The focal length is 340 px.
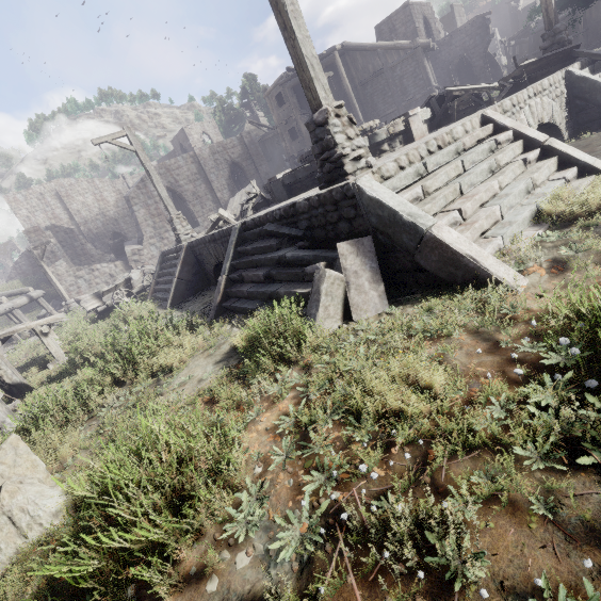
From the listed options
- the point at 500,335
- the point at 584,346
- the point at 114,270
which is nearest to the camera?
the point at 584,346

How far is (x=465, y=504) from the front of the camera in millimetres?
1943

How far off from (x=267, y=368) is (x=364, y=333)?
1244mm

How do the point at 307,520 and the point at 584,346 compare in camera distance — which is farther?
the point at 584,346

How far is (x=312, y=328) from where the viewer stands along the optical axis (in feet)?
13.4

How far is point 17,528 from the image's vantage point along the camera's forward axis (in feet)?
10.6

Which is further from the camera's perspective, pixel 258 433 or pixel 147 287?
pixel 147 287

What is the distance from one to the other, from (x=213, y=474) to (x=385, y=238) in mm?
3491

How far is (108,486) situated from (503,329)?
3.59m

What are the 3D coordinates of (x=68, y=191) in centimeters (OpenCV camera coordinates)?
(-2795, -1321, 4027)

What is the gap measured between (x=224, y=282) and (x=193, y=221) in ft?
80.5

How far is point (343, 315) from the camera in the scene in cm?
463

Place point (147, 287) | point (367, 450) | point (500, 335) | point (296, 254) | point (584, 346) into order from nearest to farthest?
1. point (367, 450)
2. point (584, 346)
3. point (500, 335)
4. point (296, 254)
5. point (147, 287)

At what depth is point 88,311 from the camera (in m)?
15.0

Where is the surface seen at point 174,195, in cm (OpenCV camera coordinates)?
(-1108, -923, 2939)

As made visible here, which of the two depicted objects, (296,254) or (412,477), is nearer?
(412,477)

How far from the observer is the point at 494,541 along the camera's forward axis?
1.73 m

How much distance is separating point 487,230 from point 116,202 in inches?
1908

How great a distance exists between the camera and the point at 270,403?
12.0ft

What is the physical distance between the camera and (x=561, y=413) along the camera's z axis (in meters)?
2.03

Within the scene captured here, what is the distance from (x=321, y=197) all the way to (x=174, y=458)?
12.9 feet

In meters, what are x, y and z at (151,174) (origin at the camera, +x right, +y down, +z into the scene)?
(-5.84, -4.97, 13.13)

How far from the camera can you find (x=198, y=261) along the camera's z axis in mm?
11277
